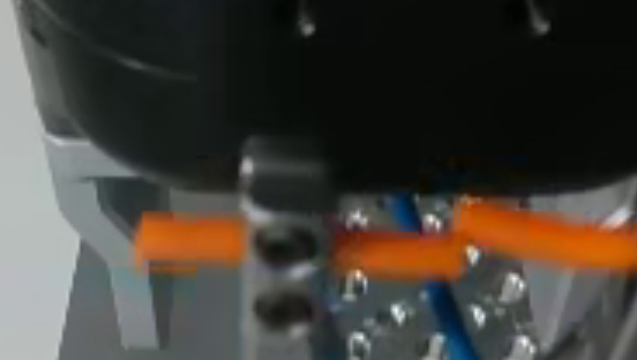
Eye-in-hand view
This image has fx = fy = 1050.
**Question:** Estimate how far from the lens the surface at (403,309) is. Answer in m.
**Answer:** 0.264 m

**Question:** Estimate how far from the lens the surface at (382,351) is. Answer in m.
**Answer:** 0.256 m

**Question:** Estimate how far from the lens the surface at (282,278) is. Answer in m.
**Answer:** 0.069 m

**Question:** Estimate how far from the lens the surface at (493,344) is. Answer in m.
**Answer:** 0.257 m

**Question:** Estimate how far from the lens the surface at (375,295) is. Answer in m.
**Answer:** 0.267 m

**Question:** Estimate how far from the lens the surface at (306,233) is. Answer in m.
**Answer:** 0.068 m

